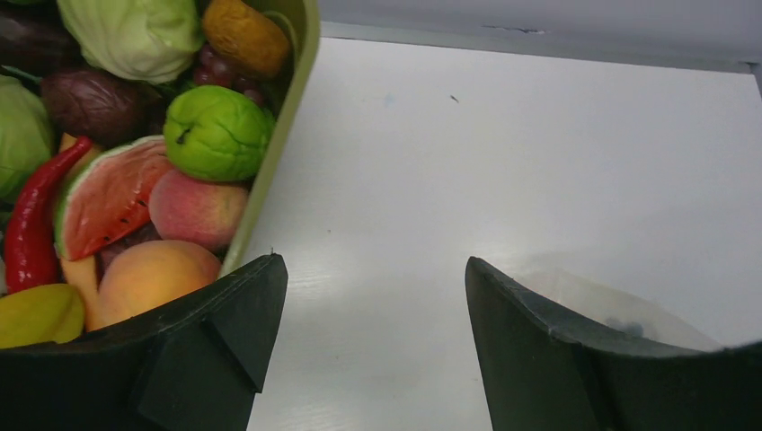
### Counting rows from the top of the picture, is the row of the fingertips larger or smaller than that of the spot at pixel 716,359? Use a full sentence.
The row number is smaller for the fingertips.

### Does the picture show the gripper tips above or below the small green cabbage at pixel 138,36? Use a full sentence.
In the picture, the gripper tips are below the small green cabbage at pixel 138,36.

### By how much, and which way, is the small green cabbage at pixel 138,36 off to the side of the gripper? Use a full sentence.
The arm's lateral step to align the jaws with the small green cabbage at pixel 138,36 is 167 millimetres to the left.

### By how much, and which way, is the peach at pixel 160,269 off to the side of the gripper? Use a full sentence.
The arm's lateral step to align the jaws with the peach at pixel 160,269 is 134 millimetres to the left.

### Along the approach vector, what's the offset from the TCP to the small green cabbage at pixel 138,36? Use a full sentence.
Ignoring sideways offset, the small green cabbage at pixel 138,36 is ahead of the fingertips along the approach axis by 180 millimetres.

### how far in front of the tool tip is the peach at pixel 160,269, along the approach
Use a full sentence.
The forward offset of the peach at pixel 160,269 from the gripper's fingertips along the tool axis is 43 millimetres.

